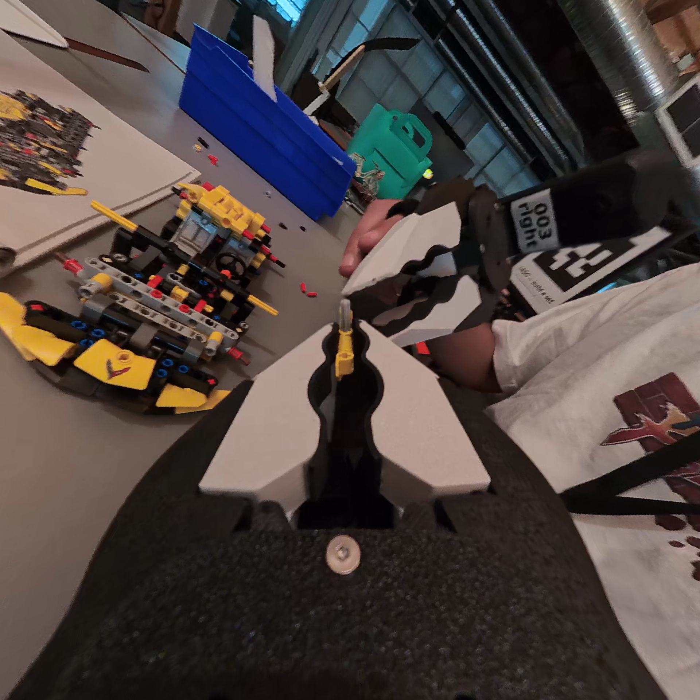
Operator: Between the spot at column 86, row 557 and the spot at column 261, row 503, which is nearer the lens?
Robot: The spot at column 261, row 503.
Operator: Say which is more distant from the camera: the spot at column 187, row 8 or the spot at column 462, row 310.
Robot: The spot at column 187, row 8.
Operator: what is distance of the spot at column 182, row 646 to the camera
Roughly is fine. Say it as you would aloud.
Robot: Four centimetres.
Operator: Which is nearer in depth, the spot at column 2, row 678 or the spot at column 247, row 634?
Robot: The spot at column 247, row 634.
